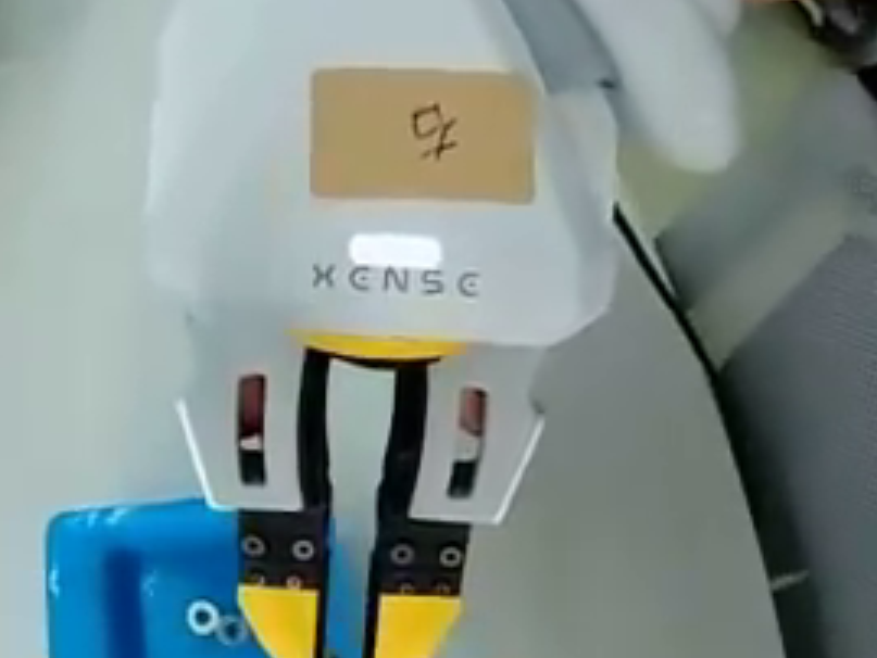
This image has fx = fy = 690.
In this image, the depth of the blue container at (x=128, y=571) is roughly 303mm.
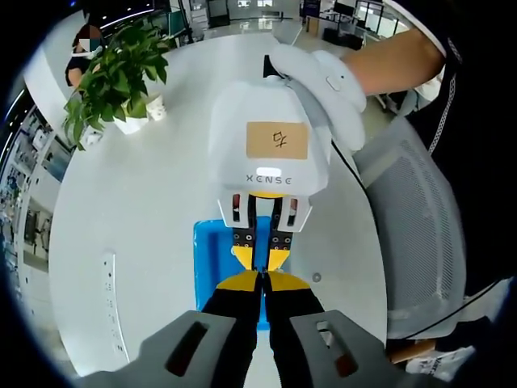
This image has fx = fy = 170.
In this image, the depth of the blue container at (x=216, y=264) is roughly 264mm.
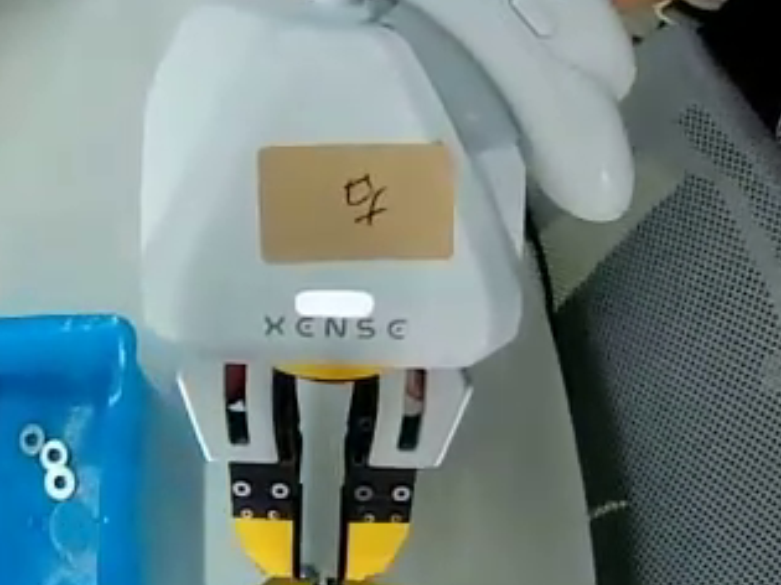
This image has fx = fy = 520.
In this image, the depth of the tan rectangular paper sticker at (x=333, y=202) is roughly 66mm.
